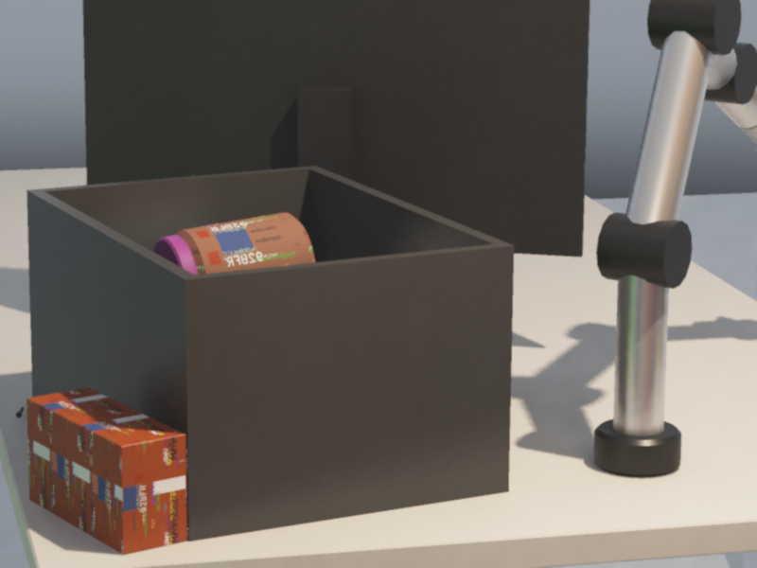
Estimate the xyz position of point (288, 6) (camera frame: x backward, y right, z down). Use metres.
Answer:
(-2.466, -0.094, -0.288)

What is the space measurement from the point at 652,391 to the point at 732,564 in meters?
2.028

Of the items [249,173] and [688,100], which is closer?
[688,100]

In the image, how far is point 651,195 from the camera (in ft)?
6.843

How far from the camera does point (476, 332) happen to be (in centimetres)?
202.3

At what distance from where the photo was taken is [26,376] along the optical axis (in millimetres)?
2420

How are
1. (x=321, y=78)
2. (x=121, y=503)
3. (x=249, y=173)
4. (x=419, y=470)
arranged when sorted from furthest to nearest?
(x=321, y=78), (x=249, y=173), (x=419, y=470), (x=121, y=503)

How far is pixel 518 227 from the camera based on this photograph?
8.090 feet

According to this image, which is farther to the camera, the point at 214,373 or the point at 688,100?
the point at 688,100

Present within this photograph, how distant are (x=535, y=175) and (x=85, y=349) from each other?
55.7 centimetres

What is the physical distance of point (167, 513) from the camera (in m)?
1.926

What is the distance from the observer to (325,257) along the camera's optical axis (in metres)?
2.339

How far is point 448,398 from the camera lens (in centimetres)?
202.4

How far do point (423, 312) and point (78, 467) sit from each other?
0.314 meters

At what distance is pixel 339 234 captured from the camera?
2.304 meters

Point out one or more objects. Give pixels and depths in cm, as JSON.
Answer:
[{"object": "box", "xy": [108, 470], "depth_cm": 191.2}]

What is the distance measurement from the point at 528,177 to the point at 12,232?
89.4 cm

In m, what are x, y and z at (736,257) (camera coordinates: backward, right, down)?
(-6.362, 0.959, -0.070)
